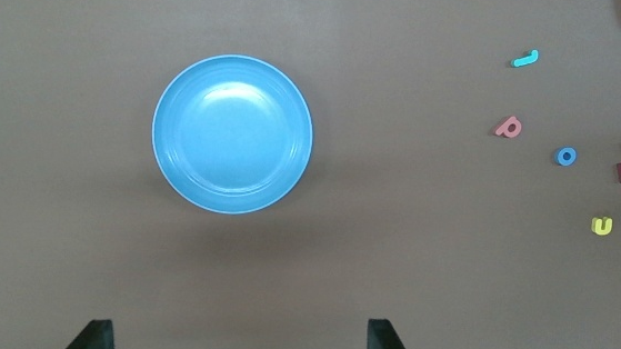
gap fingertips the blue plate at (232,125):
40.0 cm
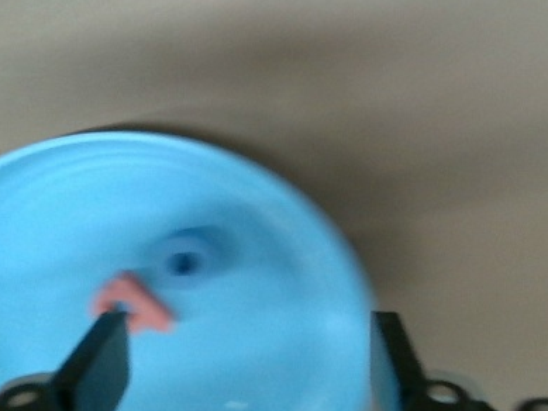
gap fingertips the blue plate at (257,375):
9.3 cm
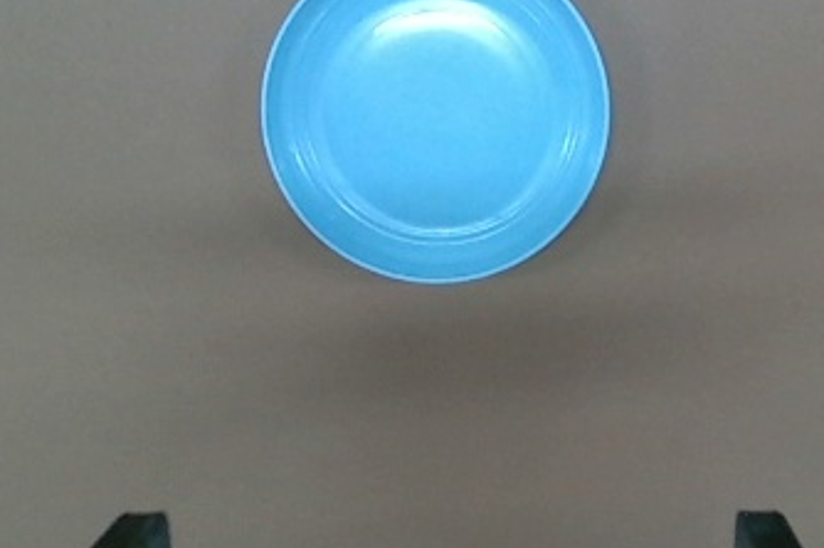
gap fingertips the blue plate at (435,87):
41.1 cm
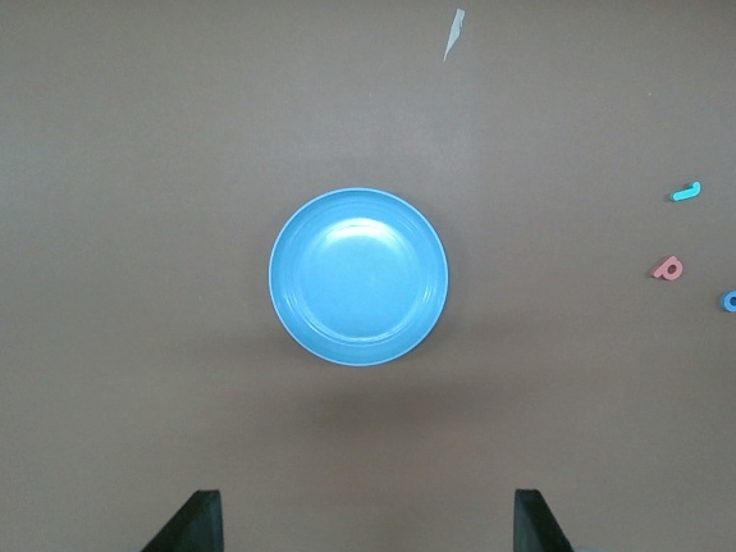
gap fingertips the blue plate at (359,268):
41.6 cm
